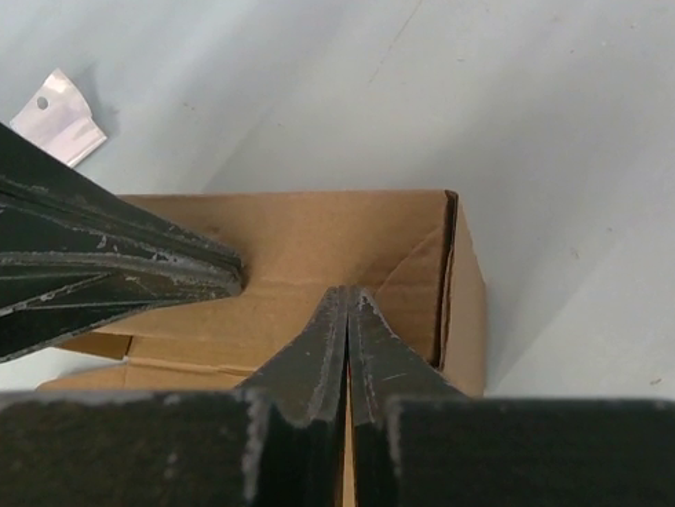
depth of the spot at pixel (x=334, y=254): 16 centimeters
the spot at pixel (x=440, y=292) depth (from camera): 15 centimeters
range to the spot at pixel (x=566, y=65): 24 centimeters
camera-nearest of the spot at pixel (x=241, y=120) and the spot at pixel (x=138, y=332): The spot at pixel (x=138, y=332)
lens-to-spot at pixel (x=318, y=28) distance: 30 centimeters
the spot at pixel (x=646, y=132) z distance from camera: 22 centimeters
